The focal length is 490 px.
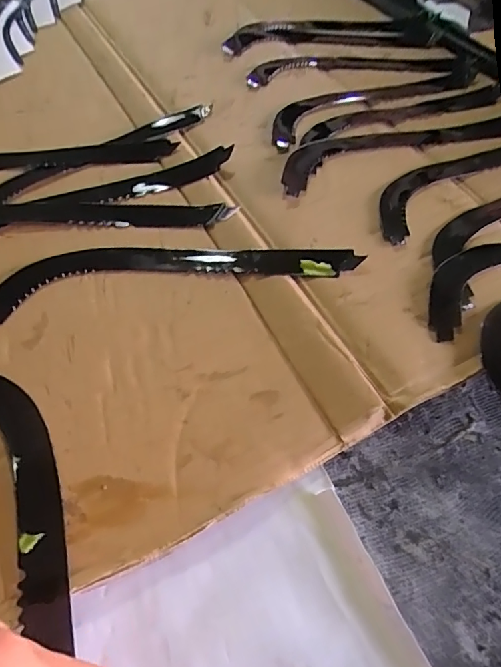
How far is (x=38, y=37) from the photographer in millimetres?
453

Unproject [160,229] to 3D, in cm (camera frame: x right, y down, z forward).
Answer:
(-5.7, -6.6, 30.9)

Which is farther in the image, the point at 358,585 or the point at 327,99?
the point at 327,99

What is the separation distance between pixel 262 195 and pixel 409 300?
4.79 inches

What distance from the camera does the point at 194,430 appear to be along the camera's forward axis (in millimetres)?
231

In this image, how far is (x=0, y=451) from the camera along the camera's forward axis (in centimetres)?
22.8

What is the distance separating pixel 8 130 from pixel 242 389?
0.308 meters

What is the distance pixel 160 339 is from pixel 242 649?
0.477 ft

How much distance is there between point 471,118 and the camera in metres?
0.404

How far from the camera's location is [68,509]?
0.212m

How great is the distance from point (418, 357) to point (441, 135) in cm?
22.8

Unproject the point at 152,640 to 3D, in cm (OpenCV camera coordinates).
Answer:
(-3.8, 12.0, 19.0)

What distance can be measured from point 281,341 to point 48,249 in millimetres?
154

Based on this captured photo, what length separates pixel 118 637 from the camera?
190mm

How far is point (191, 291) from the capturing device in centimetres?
28.3

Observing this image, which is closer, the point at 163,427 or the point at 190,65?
the point at 163,427

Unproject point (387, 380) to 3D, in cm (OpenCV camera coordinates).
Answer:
(7.0, 2.4, 24.8)

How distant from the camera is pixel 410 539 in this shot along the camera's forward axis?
217mm

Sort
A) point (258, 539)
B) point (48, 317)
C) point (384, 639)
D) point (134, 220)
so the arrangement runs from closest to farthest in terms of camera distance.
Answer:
point (384, 639) → point (258, 539) → point (48, 317) → point (134, 220)

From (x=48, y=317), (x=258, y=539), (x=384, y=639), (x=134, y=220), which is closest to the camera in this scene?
(x=384, y=639)

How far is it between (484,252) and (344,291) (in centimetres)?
10.1

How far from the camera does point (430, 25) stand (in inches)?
18.96

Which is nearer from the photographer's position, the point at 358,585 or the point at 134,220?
the point at 358,585
